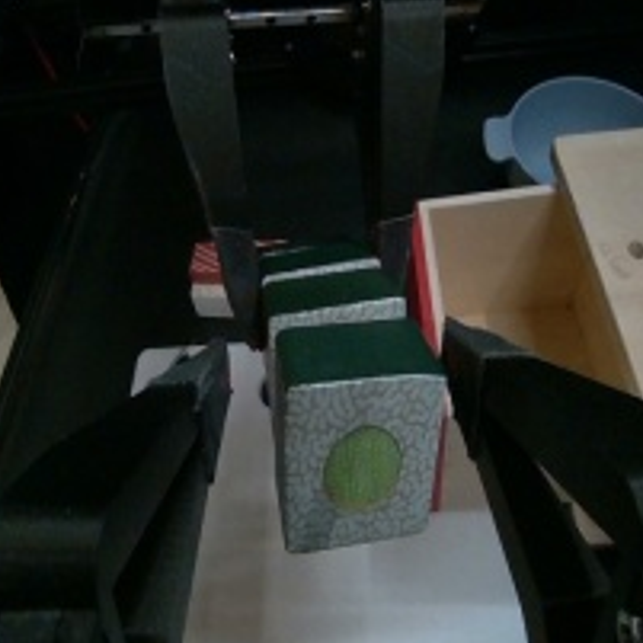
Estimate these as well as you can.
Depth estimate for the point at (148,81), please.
~54.5 cm
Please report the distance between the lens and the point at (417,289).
~29.2 cm
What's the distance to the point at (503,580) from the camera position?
~29.6 cm
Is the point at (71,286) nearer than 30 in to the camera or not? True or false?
True
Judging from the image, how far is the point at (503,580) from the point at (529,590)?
~21.0 cm
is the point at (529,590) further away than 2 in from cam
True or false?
True
